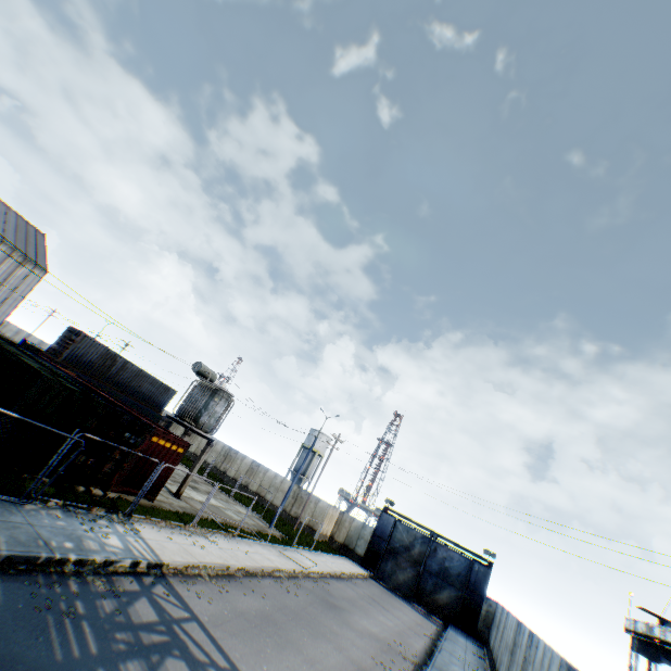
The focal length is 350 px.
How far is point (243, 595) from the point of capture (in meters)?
12.4

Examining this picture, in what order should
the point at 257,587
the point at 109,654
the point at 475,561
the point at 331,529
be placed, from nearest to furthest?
the point at 109,654 < the point at 257,587 < the point at 475,561 < the point at 331,529

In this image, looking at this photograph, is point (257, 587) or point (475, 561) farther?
point (475, 561)

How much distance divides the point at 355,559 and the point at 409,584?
5.61 metres

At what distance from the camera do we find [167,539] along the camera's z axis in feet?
42.9

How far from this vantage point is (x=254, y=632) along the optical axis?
10.2 metres

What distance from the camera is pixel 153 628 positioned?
7895 mm

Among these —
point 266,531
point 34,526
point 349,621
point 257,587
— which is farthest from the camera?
point 266,531

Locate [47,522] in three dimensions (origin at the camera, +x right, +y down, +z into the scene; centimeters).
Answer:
(-780, 512, 939)

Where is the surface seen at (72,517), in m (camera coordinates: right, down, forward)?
(-7.98, 5.56, 10.51)

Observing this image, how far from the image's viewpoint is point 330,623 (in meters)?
14.5

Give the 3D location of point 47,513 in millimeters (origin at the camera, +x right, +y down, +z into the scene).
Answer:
(-8241, 5125, 9917)

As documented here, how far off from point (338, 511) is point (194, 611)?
1222 inches

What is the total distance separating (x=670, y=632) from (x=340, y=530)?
25.8 m

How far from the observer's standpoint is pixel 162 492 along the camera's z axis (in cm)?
1959

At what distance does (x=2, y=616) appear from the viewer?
598 cm

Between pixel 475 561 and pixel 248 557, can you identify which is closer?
pixel 248 557

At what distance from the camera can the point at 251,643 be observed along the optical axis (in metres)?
9.56

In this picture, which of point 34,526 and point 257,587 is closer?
point 34,526

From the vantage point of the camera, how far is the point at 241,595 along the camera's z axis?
485 inches

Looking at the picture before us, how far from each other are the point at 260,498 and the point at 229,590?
28.2 m

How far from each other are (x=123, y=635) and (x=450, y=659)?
1899cm

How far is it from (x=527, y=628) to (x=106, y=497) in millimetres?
17661
